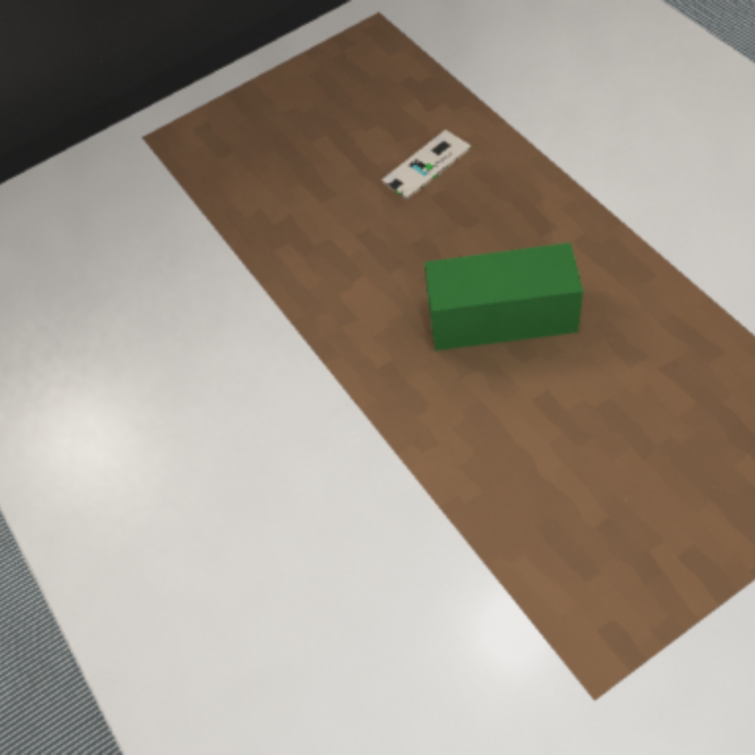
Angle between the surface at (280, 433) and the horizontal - 0 degrees
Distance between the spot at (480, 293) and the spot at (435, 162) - 211 millimetres
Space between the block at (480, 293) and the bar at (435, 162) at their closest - 123 millimetres
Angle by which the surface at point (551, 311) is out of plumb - 0 degrees
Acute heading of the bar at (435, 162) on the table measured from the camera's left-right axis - 44 degrees
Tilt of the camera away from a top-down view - 33 degrees
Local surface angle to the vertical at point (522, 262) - 90 degrees
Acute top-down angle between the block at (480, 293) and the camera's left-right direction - 5 degrees
